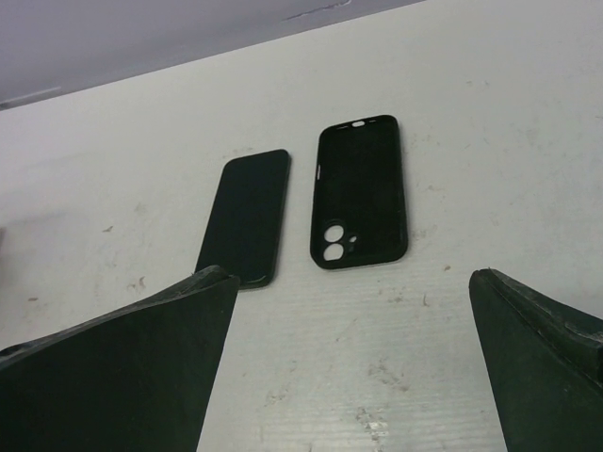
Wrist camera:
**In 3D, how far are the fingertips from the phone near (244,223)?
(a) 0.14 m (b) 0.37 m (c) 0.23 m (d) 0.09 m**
(c)

